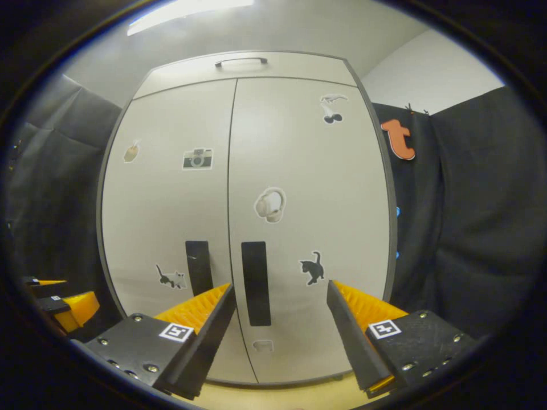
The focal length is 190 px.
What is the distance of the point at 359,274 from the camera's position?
0.238 meters

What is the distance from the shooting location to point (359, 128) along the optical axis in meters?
0.257

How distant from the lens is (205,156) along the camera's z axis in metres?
0.246

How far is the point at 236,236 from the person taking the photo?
23.8 centimetres

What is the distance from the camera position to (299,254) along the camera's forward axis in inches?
9.40

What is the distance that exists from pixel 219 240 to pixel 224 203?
57mm

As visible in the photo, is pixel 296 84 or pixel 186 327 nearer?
pixel 186 327

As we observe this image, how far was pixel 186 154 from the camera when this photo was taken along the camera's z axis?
245 millimetres

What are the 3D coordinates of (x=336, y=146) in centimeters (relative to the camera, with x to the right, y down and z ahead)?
(9.5, -10.2, 25.3)

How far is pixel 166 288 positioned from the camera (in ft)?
0.740

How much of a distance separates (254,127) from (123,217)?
27.0 cm

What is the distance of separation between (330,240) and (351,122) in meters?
0.218

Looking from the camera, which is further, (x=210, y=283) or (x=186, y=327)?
(x=210, y=283)

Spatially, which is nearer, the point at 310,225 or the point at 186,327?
the point at 186,327

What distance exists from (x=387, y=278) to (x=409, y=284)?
0.658 m

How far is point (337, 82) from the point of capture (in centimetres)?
27.0

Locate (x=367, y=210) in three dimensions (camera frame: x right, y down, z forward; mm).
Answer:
(138, 9, 246)

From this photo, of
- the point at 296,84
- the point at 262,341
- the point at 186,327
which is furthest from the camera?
the point at 296,84

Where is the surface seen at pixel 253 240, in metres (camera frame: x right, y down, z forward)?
(-0.026, 0.054, 0.238)

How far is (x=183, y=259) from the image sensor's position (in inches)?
9.11

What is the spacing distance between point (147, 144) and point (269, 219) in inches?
9.90

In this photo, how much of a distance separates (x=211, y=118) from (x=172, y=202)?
6.26 inches

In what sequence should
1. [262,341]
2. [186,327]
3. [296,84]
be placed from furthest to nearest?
[296,84] > [262,341] > [186,327]
